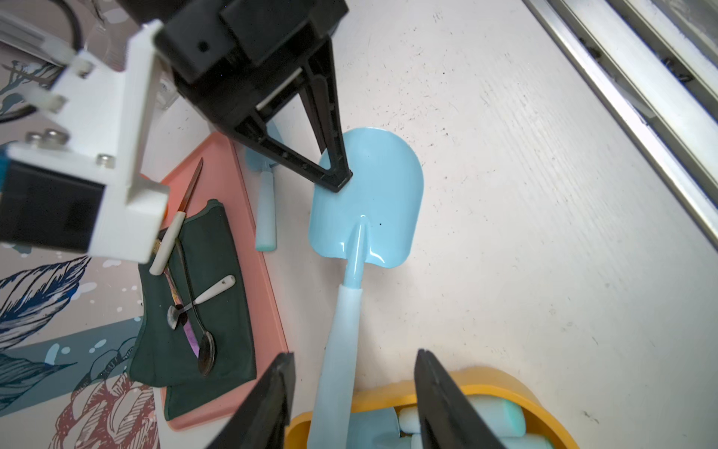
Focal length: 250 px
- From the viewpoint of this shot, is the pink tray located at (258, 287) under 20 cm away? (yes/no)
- No
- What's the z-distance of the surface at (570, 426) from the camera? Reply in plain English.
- The surface at (570, 426) sits about 19.8 cm away.
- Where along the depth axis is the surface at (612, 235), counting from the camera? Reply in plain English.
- The camera is 19.9 cm from the surface at (612, 235).
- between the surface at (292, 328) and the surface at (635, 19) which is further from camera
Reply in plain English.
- I'd go with the surface at (292, 328).
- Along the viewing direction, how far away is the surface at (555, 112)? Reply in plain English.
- The camera is 22.4 cm from the surface at (555, 112).
